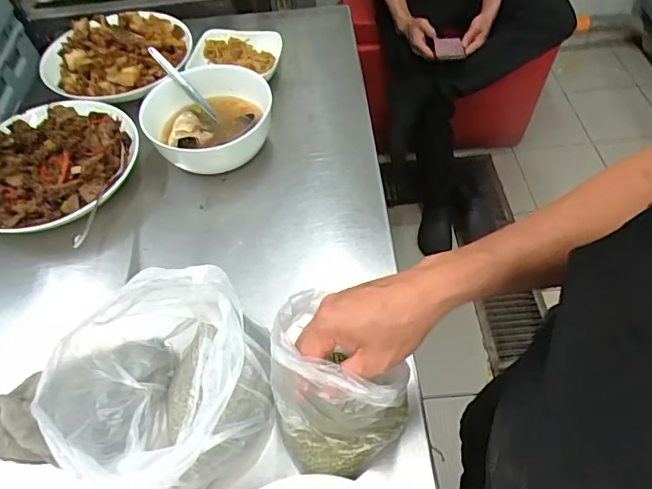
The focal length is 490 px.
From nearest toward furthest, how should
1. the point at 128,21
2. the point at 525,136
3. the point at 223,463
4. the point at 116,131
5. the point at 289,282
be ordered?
the point at 223,463 < the point at 289,282 < the point at 116,131 < the point at 128,21 < the point at 525,136

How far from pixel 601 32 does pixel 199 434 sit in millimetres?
2374

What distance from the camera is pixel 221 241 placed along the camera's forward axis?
0.65 metres

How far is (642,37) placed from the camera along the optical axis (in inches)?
86.45

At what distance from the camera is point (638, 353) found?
225 mm

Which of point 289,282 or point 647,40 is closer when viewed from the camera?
point 289,282

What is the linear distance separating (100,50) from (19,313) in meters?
0.47

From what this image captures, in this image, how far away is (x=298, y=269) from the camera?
2.070 ft

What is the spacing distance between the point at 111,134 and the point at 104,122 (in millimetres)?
24

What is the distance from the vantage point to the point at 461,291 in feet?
1.28

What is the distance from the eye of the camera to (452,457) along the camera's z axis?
4.314 feet

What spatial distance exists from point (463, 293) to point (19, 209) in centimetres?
56.7

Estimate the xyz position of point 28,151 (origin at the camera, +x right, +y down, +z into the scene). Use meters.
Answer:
(-0.421, -0.132, 0.698)

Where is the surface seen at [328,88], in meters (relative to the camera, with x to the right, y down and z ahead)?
(0.004, -0.262, 0.827)

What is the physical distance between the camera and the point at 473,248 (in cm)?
40.7

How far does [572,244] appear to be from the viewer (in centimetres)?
37.9

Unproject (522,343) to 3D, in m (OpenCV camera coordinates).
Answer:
(0.555, 0.278, 1.396)

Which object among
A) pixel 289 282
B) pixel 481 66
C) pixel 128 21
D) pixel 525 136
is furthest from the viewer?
pixel 525 136

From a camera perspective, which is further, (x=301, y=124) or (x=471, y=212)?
(x=471, y=212)

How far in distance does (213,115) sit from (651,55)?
2.27 metres

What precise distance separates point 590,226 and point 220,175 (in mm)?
498

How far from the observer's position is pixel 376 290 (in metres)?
0.41

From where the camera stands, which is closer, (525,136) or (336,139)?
(336,139)
